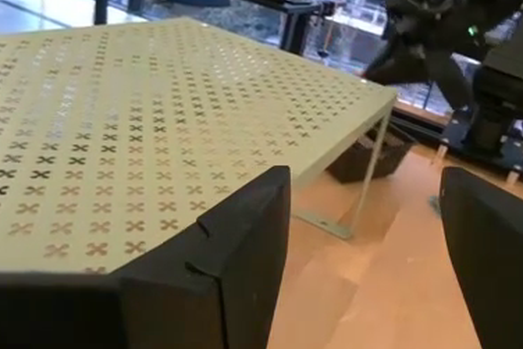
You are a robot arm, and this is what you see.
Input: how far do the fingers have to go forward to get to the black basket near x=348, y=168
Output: 38.5 centimeters
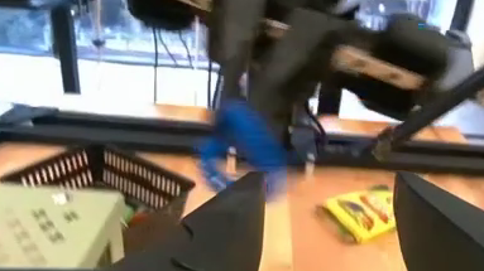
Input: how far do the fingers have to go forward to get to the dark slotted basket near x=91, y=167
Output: 32.8 centimeters
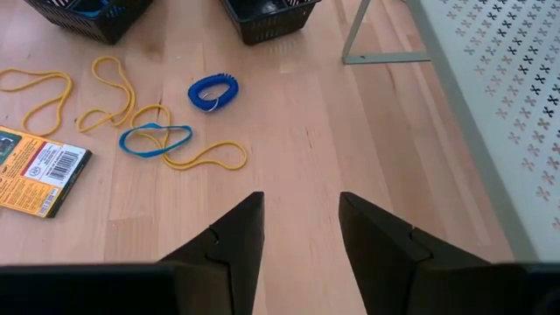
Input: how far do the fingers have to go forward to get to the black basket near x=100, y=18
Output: 24.9 centimeters
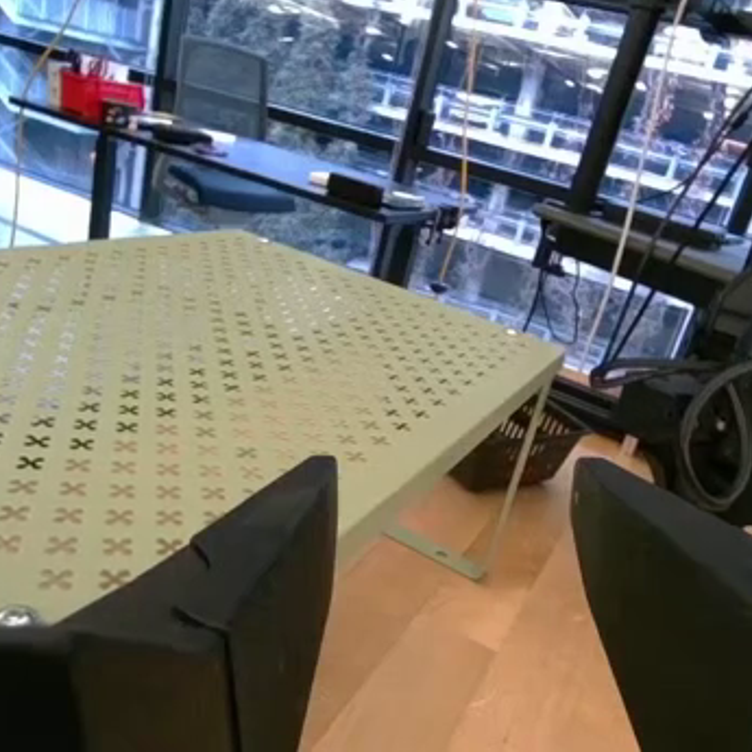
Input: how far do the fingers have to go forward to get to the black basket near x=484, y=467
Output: 38.2 centimeters
